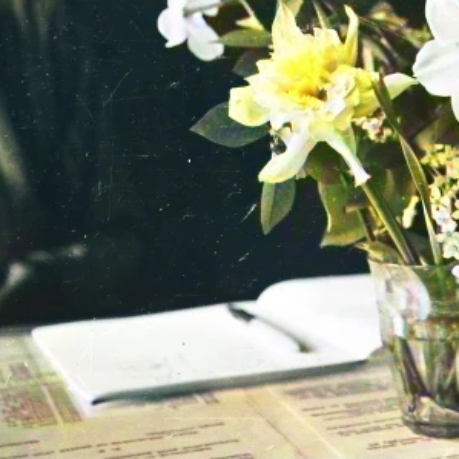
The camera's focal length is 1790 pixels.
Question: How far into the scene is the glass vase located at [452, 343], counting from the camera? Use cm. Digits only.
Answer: 97.2

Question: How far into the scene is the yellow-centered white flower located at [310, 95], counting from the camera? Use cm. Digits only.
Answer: 90.8

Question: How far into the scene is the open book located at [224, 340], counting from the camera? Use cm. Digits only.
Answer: 105.9

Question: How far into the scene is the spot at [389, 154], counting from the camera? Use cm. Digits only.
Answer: 96.5

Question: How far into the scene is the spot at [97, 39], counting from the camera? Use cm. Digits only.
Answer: 104.9

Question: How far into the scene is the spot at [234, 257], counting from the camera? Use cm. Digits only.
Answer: 106.6

